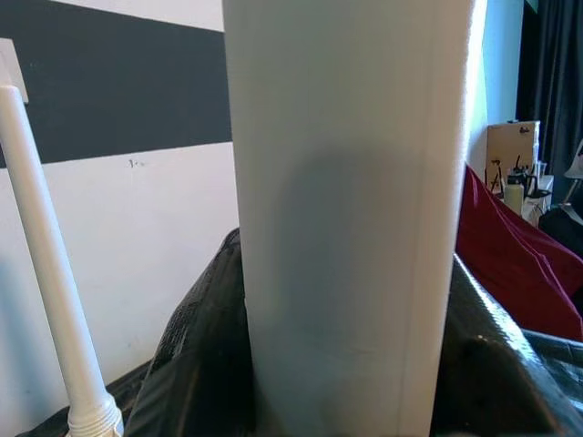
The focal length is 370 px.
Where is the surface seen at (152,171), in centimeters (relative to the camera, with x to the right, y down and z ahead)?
(-24.1, -7.9, 60.9)

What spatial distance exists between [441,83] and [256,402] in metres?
0.060

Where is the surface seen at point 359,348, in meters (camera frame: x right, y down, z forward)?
(0.009, 0.019, 0.054)

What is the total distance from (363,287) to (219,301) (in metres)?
0.026

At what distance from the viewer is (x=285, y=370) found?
58 millimetres

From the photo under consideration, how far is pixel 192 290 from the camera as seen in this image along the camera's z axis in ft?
0.231

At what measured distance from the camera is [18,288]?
1.442ft

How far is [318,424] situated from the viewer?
0.193ft

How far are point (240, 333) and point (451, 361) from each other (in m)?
0.034

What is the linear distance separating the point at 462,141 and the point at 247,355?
0.050 meters

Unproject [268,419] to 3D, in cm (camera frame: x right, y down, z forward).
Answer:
(-0.5, 3.4, 6.3)

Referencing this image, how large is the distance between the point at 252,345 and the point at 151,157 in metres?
0.607

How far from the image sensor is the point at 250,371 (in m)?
0.063

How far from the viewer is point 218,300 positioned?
0.212ft

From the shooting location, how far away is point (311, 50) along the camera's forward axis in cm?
5.5

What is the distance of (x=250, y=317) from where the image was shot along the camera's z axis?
62 mm

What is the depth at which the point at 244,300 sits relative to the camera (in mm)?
65
